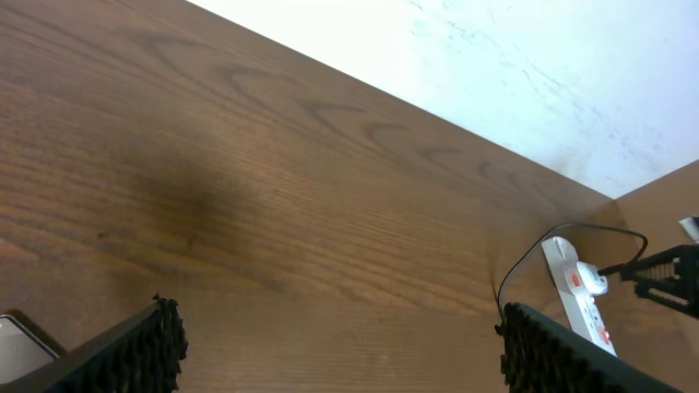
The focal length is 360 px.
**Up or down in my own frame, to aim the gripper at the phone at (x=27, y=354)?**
You'd move down.

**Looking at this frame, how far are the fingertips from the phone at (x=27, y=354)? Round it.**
It measures 9 inches.

